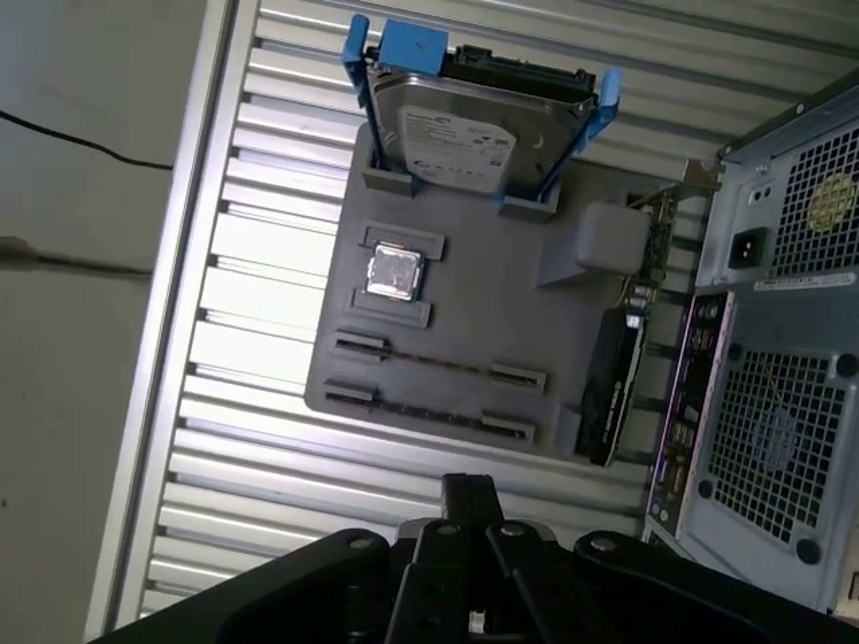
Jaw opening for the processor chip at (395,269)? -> Looks like 3.5cm.
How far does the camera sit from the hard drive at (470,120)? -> 25.1cm or so.
